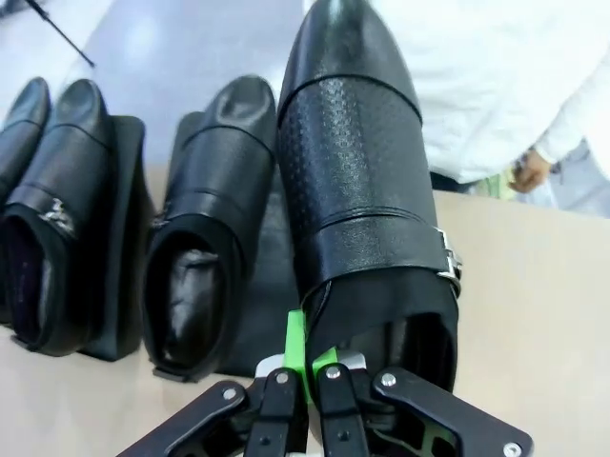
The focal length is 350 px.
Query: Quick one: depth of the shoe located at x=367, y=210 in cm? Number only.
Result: 12.2
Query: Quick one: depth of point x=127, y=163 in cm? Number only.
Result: 30.3
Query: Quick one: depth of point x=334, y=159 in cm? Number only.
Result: 13.1
